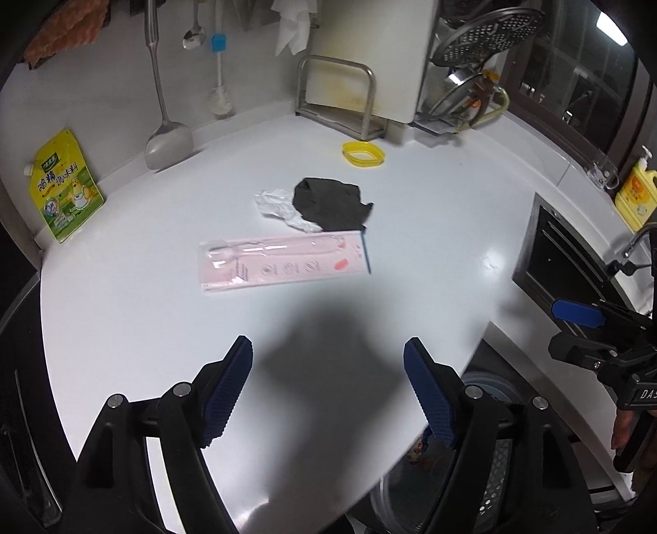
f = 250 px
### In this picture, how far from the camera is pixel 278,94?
About 18.8 inches

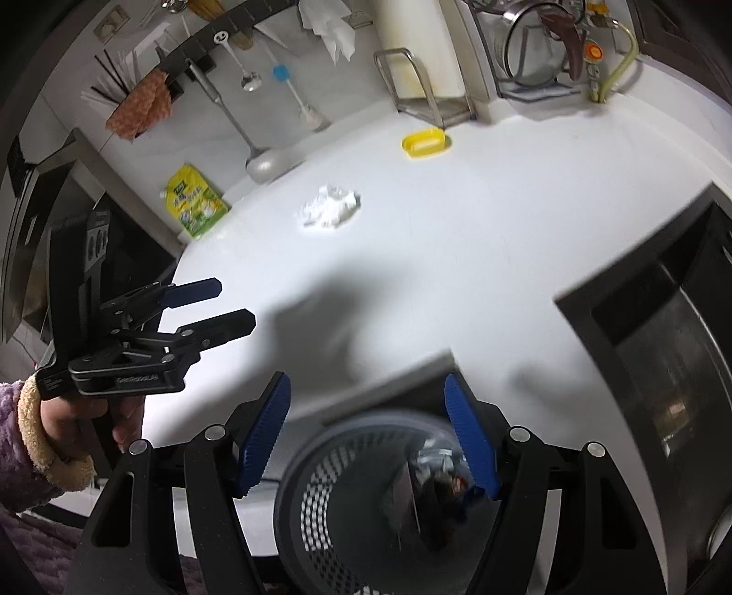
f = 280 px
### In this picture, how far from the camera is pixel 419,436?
About 11.8 inches

